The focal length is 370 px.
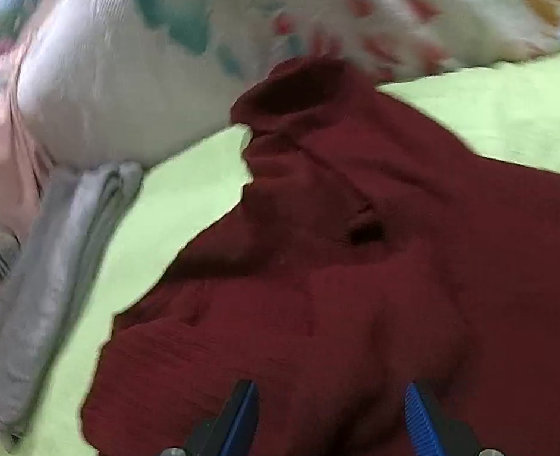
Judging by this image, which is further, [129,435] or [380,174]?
[380,174]

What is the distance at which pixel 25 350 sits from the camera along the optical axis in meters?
0.423

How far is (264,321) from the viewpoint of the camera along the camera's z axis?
10.19 inches

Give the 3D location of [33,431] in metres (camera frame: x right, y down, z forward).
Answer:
(-0.362, 0.255, 0.366)

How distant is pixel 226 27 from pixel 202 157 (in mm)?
185

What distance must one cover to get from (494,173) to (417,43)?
0.213 metres

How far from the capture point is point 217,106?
0.492 m

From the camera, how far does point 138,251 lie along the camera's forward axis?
0.463m

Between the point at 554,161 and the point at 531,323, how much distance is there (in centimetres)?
14.6

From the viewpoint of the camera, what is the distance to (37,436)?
35.1 centimetres

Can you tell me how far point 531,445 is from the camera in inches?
4.46

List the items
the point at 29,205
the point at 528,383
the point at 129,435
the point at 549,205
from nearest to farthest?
the point at 528,383
the point at 549,205
the point at 129,435
the point at 29,205

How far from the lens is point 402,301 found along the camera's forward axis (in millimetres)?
202

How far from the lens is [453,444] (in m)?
0.070

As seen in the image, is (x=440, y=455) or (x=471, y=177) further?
(x=471, y=177)

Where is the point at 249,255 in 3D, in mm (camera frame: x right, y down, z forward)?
(-25, 21, 294)

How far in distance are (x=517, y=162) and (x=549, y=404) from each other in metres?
0.192

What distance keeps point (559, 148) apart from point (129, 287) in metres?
0.476

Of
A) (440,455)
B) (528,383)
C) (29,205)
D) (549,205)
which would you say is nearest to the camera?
(440,455)

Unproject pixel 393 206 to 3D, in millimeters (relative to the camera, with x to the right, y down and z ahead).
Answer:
(82, -17, 258)

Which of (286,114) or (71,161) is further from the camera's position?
(71,161)

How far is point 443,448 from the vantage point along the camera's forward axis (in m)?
0.070

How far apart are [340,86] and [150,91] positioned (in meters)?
0.292
